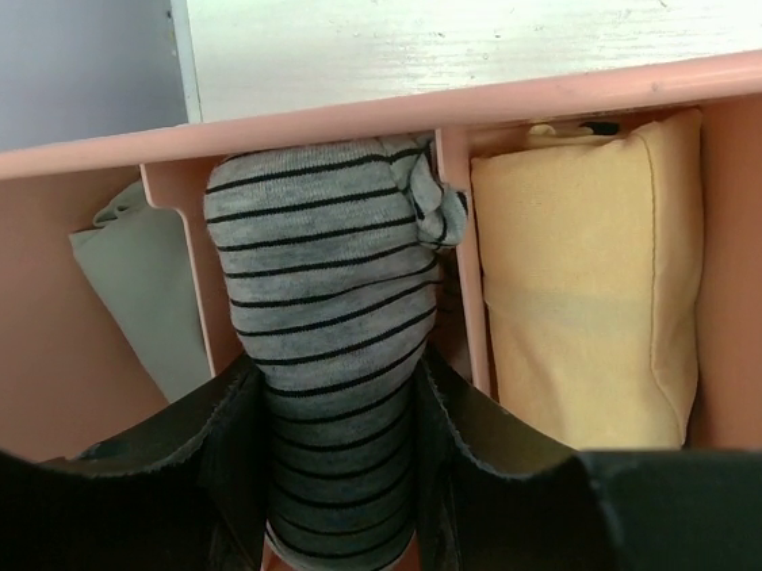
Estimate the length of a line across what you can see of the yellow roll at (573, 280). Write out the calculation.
Physical size ≈ 5.4 cm
Opposite edges: (484, 282), (700, 279)
Apparent size = √((700 − 484)² + (282 − 279)²) = 216 px
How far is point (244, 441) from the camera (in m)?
0.090
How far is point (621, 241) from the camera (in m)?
0.116
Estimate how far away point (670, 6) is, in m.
0.140
